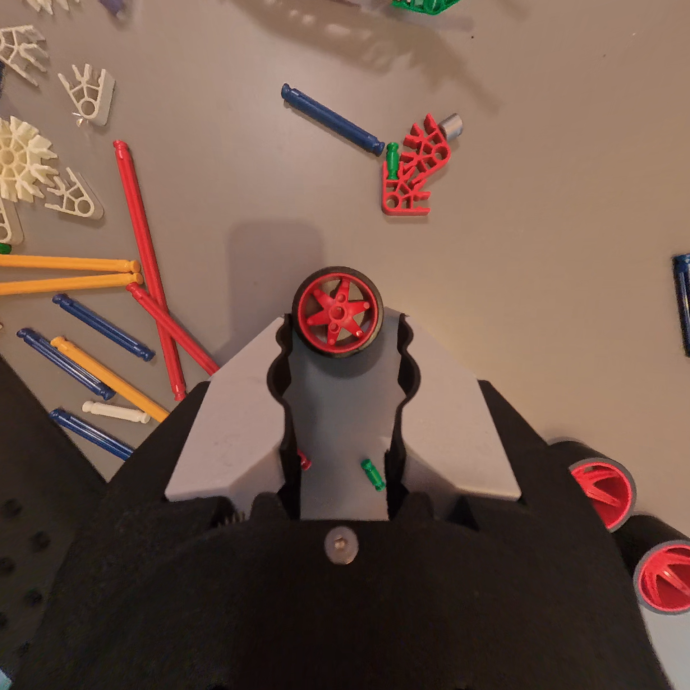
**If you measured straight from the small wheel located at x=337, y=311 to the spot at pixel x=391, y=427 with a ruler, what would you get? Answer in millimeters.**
73 millimetres

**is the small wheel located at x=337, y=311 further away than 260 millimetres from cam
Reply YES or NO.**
NO

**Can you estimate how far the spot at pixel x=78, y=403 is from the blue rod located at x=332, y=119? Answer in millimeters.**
199 millimetres

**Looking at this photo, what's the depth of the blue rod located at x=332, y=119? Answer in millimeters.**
139 millimetres

